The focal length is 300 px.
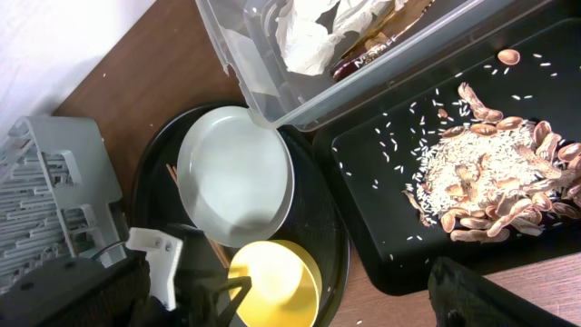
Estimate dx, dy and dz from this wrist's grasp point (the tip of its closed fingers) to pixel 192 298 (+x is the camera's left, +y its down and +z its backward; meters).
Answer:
(0.095, 0.100, -0.196)

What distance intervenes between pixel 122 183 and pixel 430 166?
49.8 centimetres

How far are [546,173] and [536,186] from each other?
1.5 cm

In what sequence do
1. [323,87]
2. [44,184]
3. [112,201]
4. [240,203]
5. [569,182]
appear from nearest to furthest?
[569,182]
[323,87]
[240,203]
[112,201]
[44,184]

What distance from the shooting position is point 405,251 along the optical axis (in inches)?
12.77

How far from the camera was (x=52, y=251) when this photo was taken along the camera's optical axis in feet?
2.021

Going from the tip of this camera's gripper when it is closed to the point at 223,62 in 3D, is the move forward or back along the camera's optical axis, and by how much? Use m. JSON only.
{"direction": "forward", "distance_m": 0.199}

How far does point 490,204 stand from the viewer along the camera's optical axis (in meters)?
0.286

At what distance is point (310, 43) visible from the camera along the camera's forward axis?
321 millimetres

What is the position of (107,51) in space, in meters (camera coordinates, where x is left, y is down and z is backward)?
(0.324, -0.200, -0.524)

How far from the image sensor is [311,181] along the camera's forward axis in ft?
1.198

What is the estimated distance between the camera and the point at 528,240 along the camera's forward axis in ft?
0.900

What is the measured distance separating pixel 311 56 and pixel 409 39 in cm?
13.4

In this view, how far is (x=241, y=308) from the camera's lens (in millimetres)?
369

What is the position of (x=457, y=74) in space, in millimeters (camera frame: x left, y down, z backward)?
(-171, -88, -294)

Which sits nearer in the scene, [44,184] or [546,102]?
[546,102]

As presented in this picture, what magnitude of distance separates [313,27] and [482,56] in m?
0.170

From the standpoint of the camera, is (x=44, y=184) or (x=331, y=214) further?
(x=44, y=184)

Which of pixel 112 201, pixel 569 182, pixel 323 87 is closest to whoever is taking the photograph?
pixel 569 182

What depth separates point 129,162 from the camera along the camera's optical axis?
514mm

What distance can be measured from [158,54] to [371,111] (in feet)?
1.166

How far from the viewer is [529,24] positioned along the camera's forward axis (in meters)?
0.267

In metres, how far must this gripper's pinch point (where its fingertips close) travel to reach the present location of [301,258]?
0.267

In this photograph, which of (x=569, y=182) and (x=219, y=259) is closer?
(x=569, y=182)

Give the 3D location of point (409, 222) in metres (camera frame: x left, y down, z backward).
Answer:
(-0.133, 0.065, -0.320)

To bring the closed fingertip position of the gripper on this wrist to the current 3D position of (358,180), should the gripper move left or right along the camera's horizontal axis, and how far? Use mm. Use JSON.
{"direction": "right", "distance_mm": 82}

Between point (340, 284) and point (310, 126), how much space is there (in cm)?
19.1
